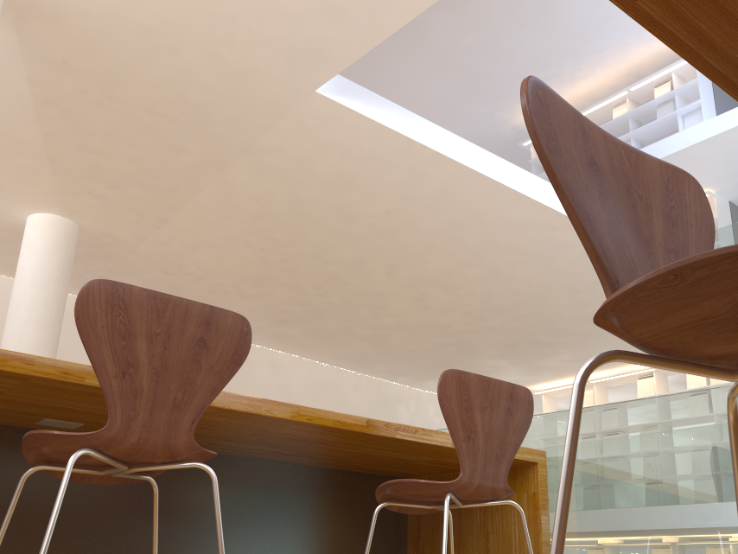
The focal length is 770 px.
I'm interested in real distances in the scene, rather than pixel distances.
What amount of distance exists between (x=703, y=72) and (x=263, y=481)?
2.51 metres

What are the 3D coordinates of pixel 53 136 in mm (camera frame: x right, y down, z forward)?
(-2244, -999, 5530)

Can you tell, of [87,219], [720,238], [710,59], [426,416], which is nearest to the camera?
[710,59]

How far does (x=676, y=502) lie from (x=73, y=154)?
15.9 ft

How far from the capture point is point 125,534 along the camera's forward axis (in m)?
2.51

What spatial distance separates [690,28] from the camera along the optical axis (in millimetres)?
610

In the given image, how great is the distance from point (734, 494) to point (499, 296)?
17.9ft

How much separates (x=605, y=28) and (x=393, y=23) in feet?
21.7

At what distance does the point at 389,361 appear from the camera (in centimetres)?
1000

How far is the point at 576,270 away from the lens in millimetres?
7089

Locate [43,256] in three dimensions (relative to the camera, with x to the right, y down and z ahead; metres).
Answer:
(-2.72, -0.17, 6.47)

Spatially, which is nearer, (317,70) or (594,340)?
(317,70)

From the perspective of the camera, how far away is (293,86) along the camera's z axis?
16.5 ft

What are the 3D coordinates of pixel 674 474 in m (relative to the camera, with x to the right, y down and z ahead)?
(1.02, 0.66, 2.53)

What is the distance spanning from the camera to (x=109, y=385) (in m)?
1.51

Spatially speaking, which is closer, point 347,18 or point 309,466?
point 309,466

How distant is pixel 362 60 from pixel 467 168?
5469 mm

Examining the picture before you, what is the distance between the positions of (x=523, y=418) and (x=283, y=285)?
585cm

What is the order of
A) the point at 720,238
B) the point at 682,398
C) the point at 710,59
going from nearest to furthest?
the point at 710,59 < the point at 682,398 < the point at 720,238

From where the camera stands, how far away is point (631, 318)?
70 cm

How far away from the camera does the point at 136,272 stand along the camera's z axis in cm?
774

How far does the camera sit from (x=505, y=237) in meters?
6.64

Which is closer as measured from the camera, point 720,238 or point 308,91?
point 308,91
